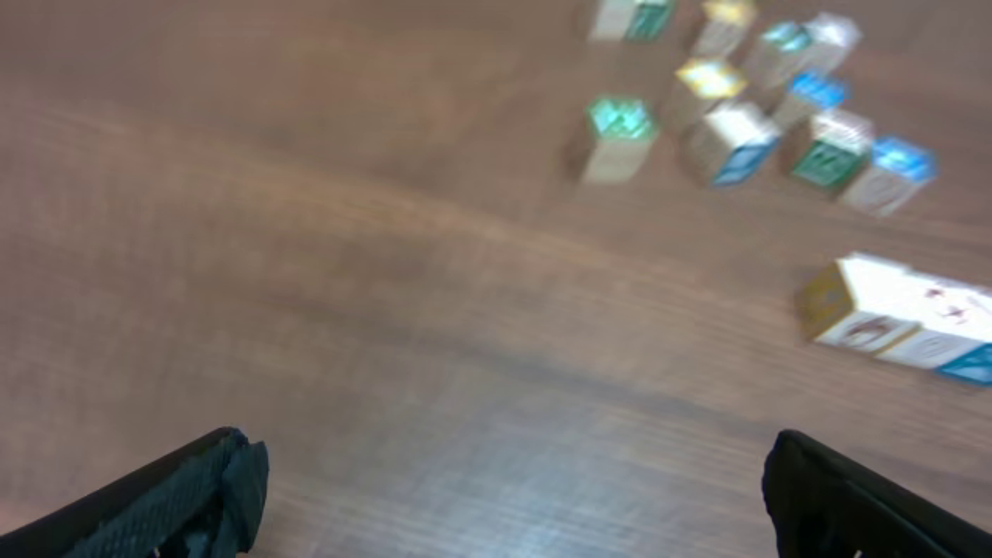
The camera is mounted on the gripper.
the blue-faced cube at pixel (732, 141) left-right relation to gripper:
Right
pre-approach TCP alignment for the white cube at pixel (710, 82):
127 millimetres to the right and 46 millimetres up
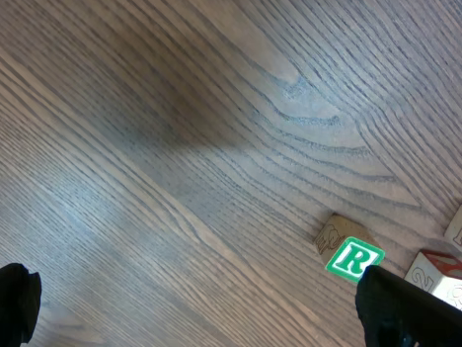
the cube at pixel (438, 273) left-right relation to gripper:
Right
